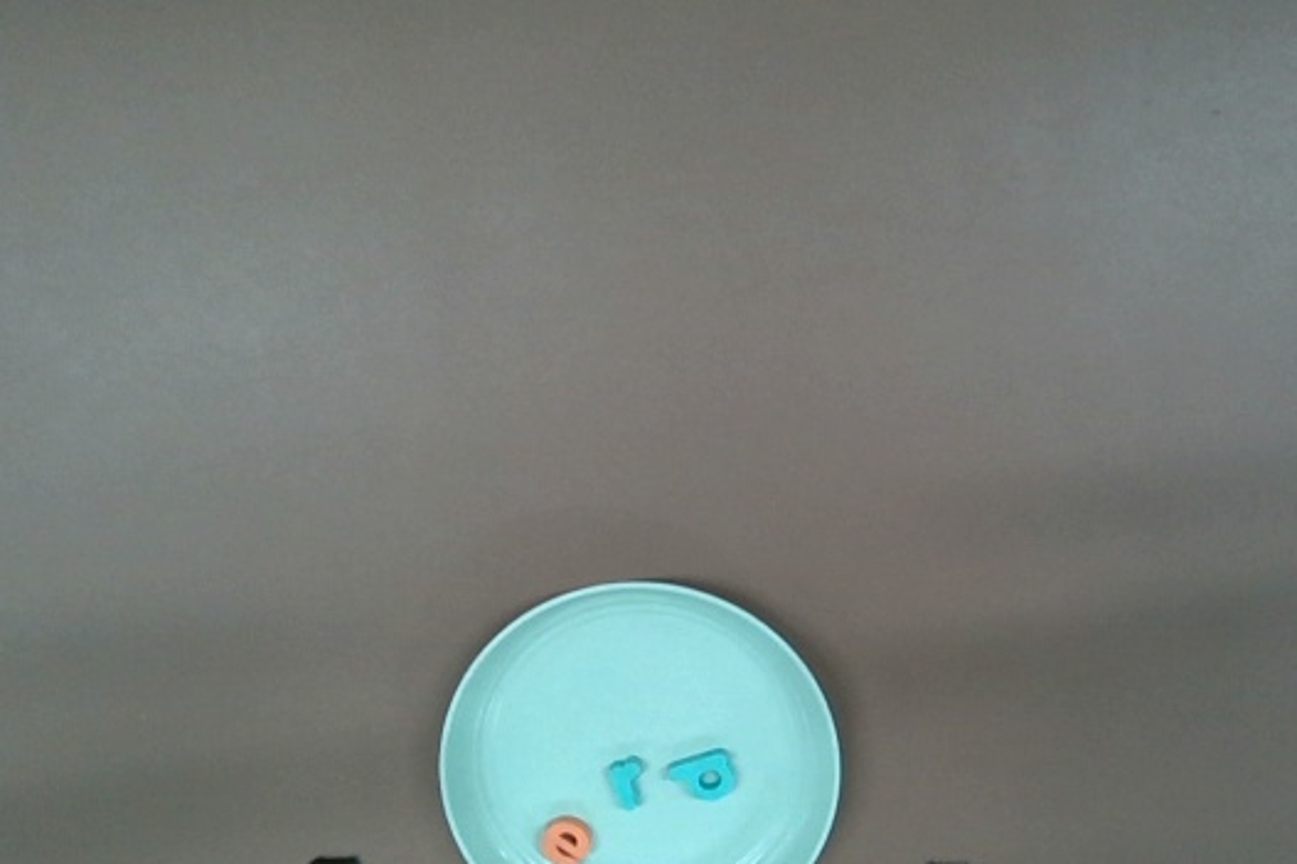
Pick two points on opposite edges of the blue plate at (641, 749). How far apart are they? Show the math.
Actual size ≈ 19.7 cm
Opposite edges: (441, 768), (838, 768)
Apparent size = 838 - 441 = 397 px
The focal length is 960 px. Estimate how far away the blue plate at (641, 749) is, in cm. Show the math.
Distance from the camera = focal length · actual size / apparent size = 960 · 19.7 / 397 = 47.6 cm
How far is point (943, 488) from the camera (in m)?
0.469
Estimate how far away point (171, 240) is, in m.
0.446
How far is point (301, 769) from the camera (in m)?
0.495
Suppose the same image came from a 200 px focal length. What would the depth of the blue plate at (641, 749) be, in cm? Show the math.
Distance from the camera = focal length · actual size / apparent size = 200 · 19.7 / 397 = 9.9 cm
